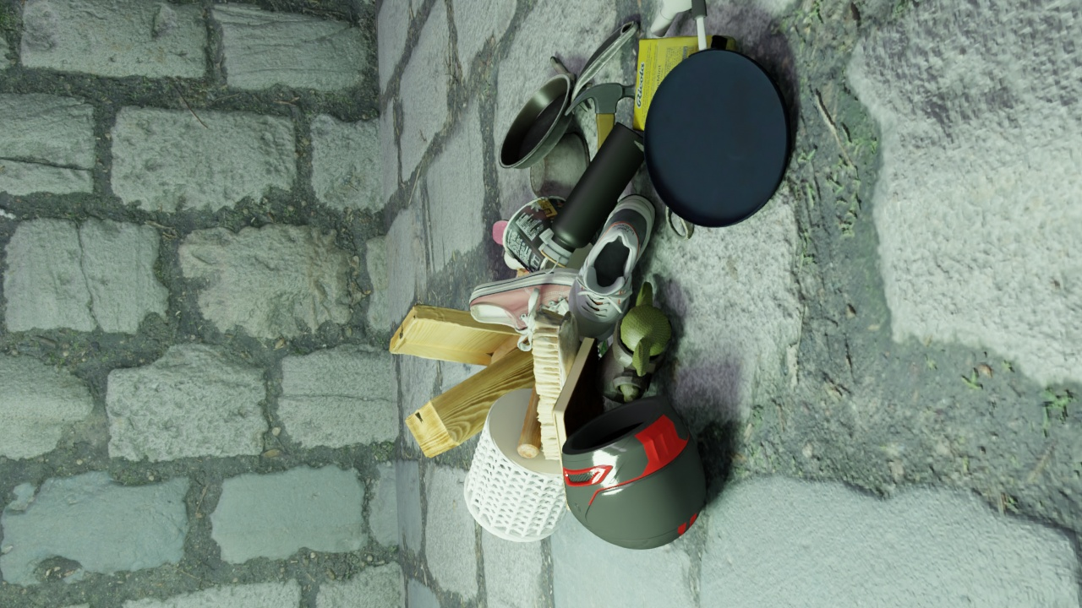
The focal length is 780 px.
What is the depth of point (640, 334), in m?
1.029
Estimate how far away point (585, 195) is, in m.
1.062
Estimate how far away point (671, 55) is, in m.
0.957
